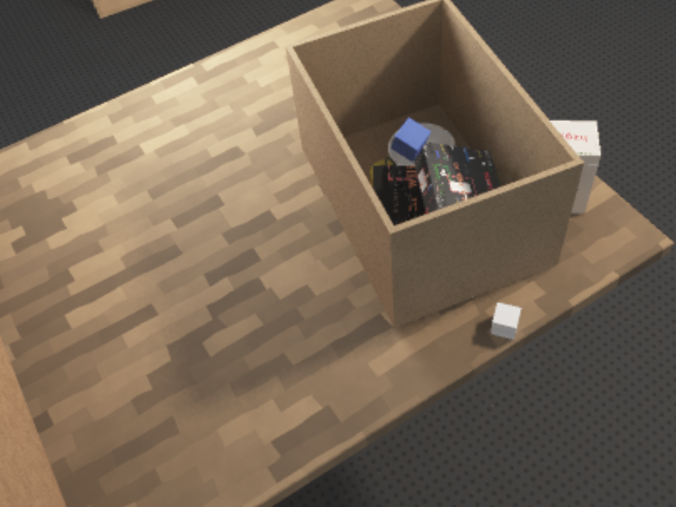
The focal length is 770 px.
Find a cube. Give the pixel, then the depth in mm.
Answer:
[410, 139], 1048 mm

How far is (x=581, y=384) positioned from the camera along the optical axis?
1870 mm

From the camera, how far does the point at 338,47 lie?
3.775 feet

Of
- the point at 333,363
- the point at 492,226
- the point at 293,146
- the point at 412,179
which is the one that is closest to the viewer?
the point at 492,226

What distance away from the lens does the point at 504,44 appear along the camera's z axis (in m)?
2.60

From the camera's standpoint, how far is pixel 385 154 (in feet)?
4.17

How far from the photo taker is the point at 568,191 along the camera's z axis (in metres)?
0.98

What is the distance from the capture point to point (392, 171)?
116.0cm

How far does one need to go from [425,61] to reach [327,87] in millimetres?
171

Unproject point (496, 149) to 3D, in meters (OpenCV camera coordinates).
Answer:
(0.240, -0.158, 1.168)

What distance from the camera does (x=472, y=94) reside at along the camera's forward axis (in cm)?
117.7

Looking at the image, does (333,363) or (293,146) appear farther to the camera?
(293,146)

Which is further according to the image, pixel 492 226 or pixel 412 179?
pixel 412 179

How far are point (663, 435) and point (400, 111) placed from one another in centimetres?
102.9

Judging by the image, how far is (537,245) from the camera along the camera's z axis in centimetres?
106.0

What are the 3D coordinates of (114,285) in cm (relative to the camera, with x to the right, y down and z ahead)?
(-33.6, 4.7, 116.5)

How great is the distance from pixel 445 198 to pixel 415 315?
17.0 cm

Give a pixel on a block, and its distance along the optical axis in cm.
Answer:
[506, 320], 104.2 cm

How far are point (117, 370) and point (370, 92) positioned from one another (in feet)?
1.90
